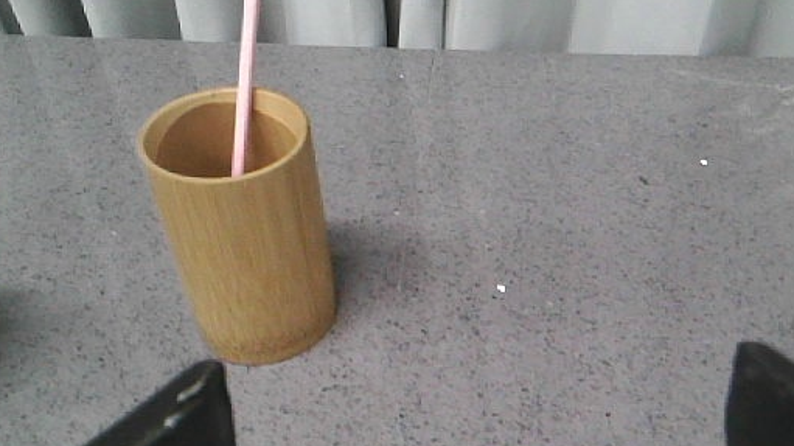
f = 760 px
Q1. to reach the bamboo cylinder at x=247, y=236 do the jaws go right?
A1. nope

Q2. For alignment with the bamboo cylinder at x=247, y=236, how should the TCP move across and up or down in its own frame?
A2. left by 111 millimeters and down by 71 millimeters

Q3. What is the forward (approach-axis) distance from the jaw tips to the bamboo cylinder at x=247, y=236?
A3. roughly 230 millimeters

